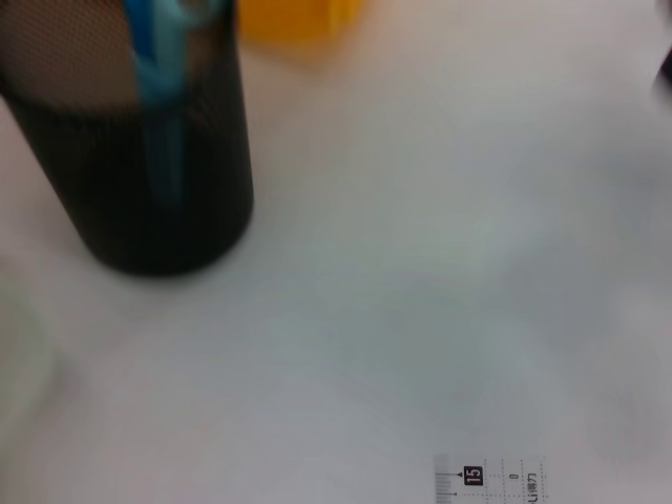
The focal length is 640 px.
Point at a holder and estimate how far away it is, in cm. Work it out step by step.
Location: (135, 158)
Endpoints: (25, 138), (248, 138)
Size in pixels = 248 - 25 = 223 px
True size ≈ 7.6 cm
Depth = focal length · true size / size in pixels = 640 · 7.6 / 223 = 21.8 cm
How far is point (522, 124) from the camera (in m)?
0.332
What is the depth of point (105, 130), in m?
0.192
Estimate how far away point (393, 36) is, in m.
0.357
